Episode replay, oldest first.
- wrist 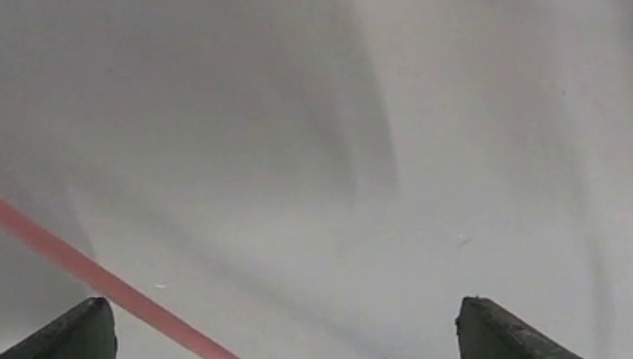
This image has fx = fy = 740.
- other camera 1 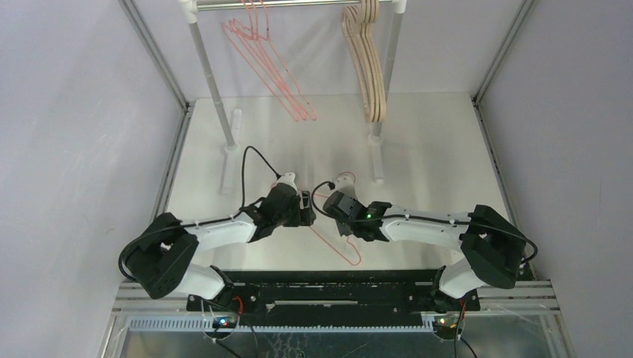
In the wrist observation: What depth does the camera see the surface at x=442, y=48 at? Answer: 17.5 cm
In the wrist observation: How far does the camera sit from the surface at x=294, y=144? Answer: 16.3 cm
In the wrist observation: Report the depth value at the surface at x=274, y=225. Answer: 16.3 cm
